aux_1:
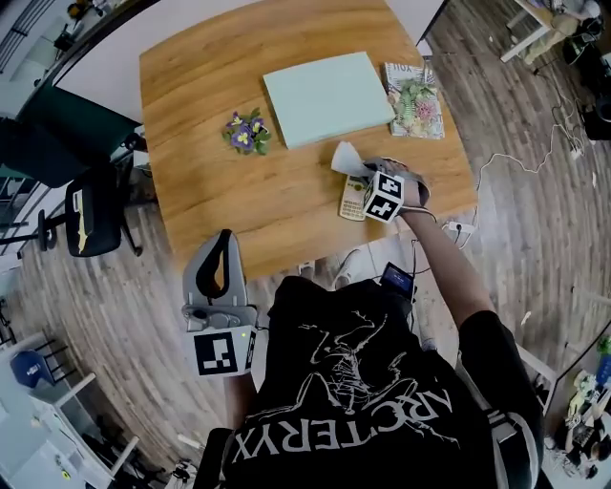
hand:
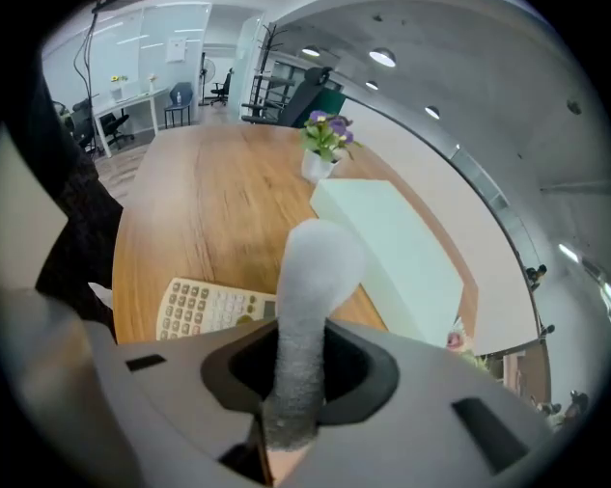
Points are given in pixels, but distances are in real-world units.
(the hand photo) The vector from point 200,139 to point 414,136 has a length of 37.7 inches.
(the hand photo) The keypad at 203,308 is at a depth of 4.9 inches.
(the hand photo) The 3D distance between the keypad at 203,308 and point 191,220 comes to 5.2 inches.
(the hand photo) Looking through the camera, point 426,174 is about 22.9 inches away.
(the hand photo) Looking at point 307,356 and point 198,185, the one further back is point 198,185.
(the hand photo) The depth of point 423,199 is 25.2 inches.
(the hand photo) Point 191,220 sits 7.1 inches from the camera.
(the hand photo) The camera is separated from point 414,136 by 22.1 inches.
